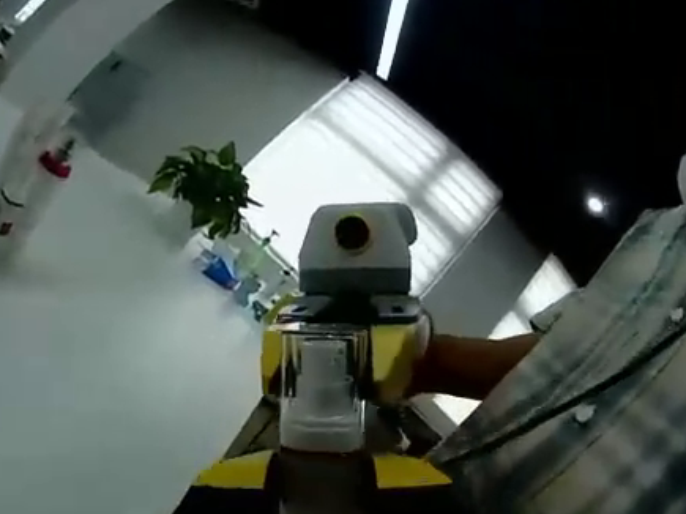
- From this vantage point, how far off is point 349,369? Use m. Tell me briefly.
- Its depth is about 0.105 m.
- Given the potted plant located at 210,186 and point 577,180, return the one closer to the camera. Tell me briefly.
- the potted plant located at 210,186
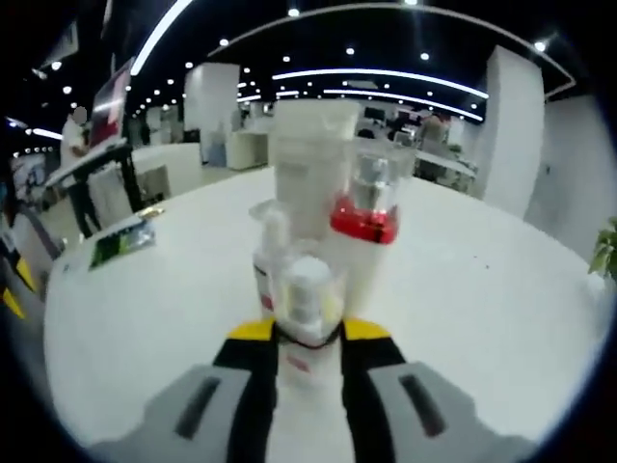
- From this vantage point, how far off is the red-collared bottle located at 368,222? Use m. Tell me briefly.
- Its depth is about 0.094 m.
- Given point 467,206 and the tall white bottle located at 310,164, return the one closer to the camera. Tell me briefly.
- the tall white bottle located at 310,164
